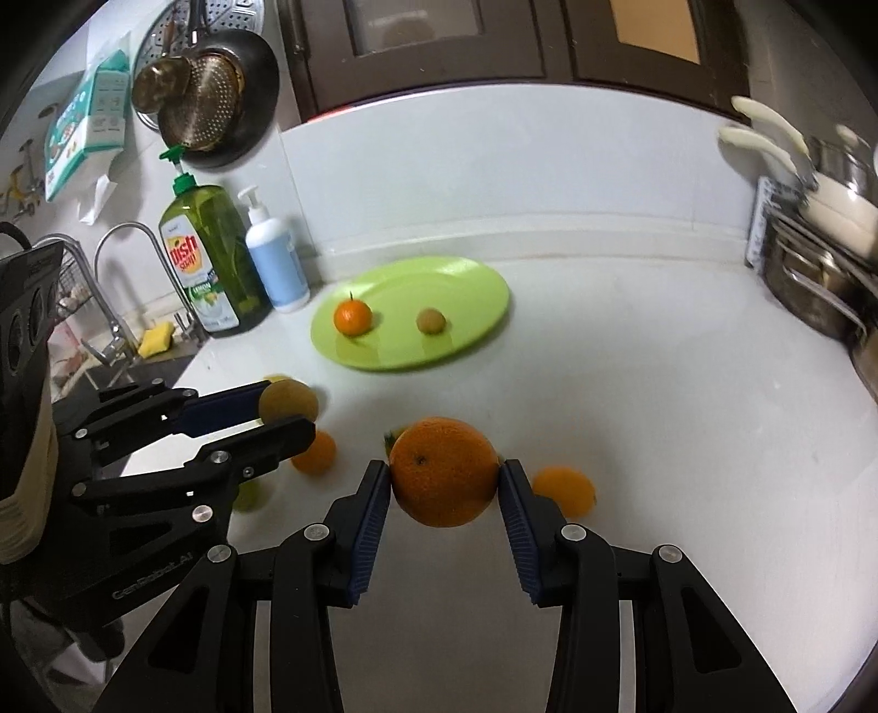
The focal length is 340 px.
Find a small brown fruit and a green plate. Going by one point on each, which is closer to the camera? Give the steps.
Small brown fruit: pixel (431, 320), depth ≈ 32.0 cm
Green plate: pixel (471, 293), depth ≈ 37.2 cm
Comparison: 32.0 < 37.2
Answer: small brown fruit
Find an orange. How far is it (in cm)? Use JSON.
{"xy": [443, 464], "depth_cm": 10.9}
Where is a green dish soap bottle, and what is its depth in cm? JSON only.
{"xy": [202, 228], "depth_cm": 31.5}
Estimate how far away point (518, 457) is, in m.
0.224
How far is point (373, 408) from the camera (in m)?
0.279
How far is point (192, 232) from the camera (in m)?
0.309
